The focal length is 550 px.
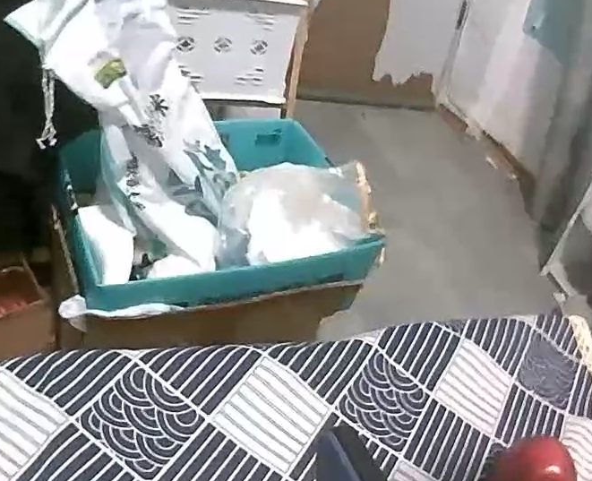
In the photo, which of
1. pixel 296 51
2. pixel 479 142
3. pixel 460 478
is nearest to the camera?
pixel 460 478

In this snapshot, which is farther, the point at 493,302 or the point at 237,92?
the point at 493,302

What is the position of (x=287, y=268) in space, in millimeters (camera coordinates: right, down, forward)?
(-10, 30, 593)

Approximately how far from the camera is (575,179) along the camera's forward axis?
4.750 feet

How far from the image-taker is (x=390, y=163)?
63.29 inches

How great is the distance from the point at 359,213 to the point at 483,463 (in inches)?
11.84

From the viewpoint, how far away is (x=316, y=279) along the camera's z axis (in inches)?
24.77

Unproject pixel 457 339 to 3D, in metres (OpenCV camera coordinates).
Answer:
(0.161, 0.092, 0.519)

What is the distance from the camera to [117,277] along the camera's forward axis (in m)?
0.56

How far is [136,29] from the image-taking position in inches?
21.91

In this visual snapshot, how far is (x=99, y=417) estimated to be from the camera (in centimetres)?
36.1

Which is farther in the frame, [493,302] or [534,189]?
[534,189]

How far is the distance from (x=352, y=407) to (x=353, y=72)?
1534 mm

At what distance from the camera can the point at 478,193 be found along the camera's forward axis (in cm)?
162.0

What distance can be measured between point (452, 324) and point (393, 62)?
1.48 meters

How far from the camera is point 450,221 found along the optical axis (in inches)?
56.98

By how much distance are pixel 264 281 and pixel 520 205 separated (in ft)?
4.26

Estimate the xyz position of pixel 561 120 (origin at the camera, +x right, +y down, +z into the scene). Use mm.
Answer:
(790, -349, 1443)

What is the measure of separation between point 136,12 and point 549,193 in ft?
4.43

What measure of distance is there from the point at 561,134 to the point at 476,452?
50.26 inches

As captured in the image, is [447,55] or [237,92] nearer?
[237,92]

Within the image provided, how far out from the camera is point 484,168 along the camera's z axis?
5.741ft

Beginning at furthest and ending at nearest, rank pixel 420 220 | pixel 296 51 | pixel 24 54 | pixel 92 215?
pixel 420 220 > pixel 296 51 > pixel 92 215 > pixel 24 54
